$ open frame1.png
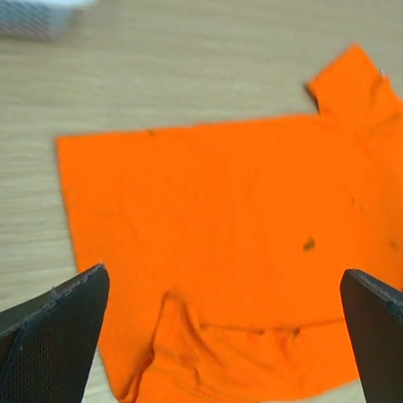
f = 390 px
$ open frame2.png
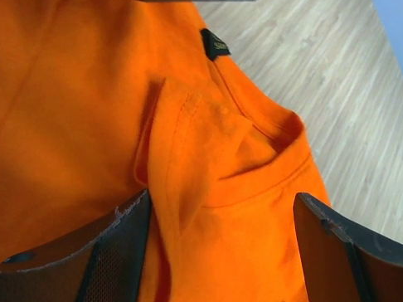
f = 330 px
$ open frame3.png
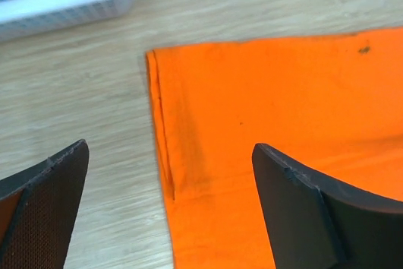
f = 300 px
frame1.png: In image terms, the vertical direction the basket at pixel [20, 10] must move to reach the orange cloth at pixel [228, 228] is down.
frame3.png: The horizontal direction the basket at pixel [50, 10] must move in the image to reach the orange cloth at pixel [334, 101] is right.
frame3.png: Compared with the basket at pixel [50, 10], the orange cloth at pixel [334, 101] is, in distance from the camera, farther.
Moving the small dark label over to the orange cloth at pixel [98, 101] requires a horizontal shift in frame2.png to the left.
